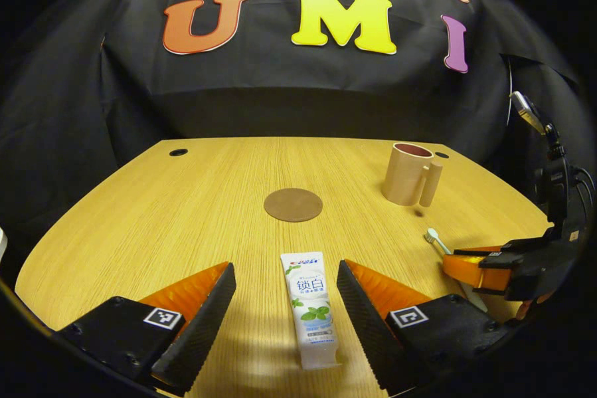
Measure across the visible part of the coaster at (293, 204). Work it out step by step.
True size: about 8.6 cm
Edges: (264, 204), (322, 204)
Size in the image = 322 - 264 = 58 px
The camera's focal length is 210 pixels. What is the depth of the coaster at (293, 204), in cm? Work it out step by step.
Depth = focal length * true size / size in the image = 210 * 8.6 / 58 = 31.1 cm
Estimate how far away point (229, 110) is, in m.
0.593
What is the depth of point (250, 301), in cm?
16.1
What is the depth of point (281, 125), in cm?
63.4
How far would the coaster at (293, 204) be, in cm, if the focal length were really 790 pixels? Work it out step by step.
Depth = focal length * true size / size in the image = 790 * 8.6 / 58 = 117.1 cm
